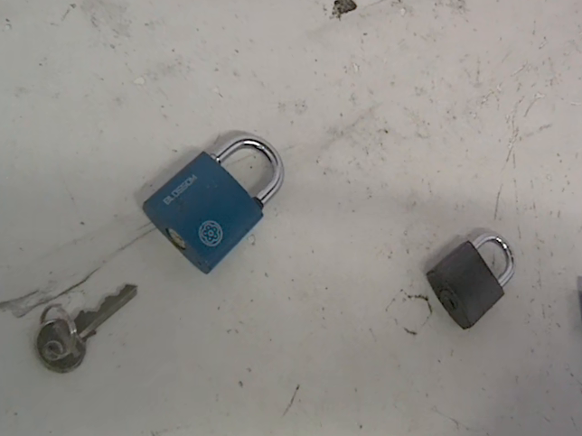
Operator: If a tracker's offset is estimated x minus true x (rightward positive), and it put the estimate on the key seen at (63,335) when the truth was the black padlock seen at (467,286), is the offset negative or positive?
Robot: negative
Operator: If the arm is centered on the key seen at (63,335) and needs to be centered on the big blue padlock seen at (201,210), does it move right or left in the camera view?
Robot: right
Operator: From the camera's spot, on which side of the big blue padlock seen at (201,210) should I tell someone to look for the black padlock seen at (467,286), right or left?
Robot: right
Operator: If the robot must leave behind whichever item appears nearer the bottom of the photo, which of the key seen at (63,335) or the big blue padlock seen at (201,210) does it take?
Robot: the big blue padlock
